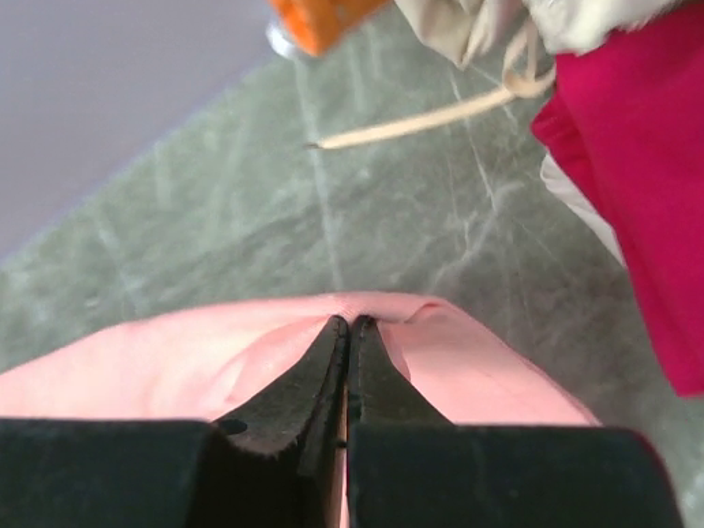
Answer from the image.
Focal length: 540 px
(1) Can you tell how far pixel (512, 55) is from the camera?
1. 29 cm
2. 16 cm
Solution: 1
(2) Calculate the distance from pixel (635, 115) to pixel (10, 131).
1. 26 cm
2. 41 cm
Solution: 2
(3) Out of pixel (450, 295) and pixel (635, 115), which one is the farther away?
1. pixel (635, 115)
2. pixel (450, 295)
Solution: 2
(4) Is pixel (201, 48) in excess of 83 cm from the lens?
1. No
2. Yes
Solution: 1
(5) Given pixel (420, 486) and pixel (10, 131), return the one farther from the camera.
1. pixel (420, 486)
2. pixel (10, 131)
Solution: 2
